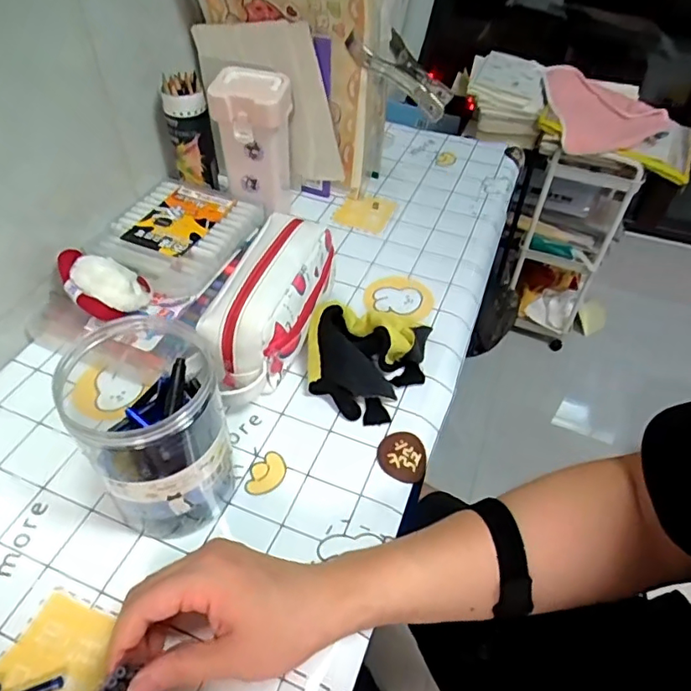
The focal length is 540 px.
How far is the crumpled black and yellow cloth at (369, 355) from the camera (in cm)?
53.4
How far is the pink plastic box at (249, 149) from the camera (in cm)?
63.3
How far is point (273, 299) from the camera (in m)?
0.49
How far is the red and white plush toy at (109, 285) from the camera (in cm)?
52.5
